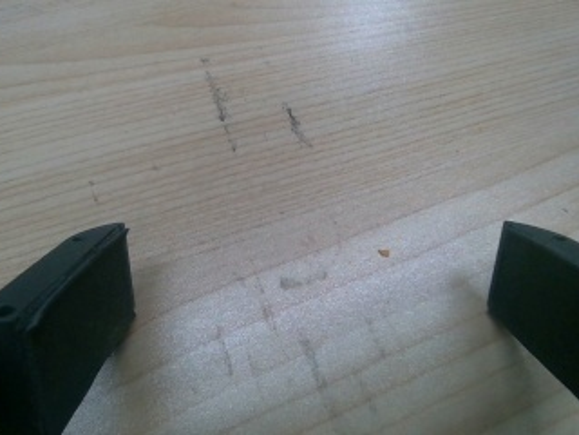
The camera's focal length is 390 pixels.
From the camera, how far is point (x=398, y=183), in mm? approx. 117 millimetres
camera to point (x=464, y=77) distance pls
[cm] approx. 13.7 centimetres
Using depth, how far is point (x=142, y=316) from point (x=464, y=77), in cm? approx. 12.8 centimetres
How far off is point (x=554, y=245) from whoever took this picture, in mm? approx. 77 millimetres
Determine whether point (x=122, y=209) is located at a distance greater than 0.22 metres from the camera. no
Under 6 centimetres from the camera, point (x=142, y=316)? no
